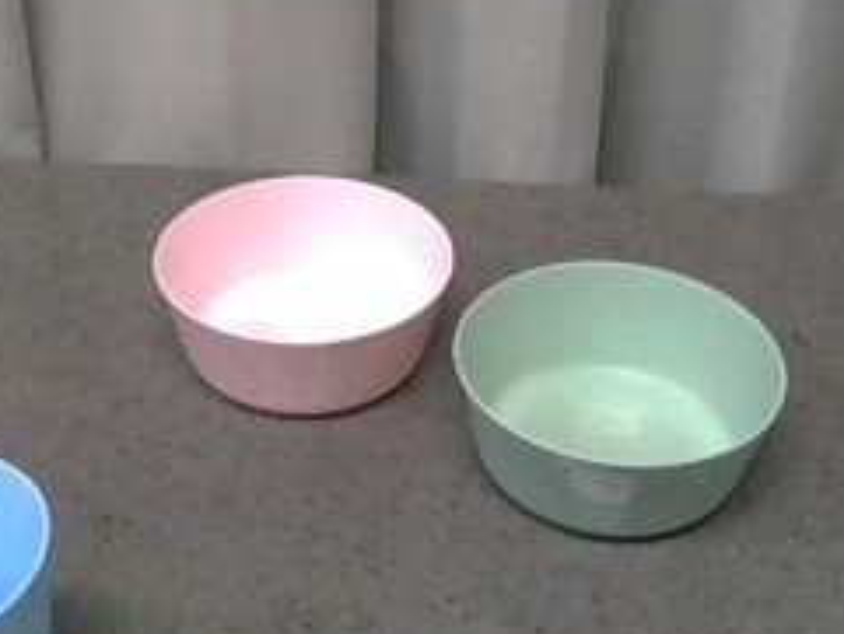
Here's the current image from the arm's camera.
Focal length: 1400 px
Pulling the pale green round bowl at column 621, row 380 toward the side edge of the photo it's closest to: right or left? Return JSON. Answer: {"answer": "right"}
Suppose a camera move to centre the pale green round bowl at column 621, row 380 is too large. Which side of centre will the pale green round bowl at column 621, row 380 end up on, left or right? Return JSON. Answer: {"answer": "left"}
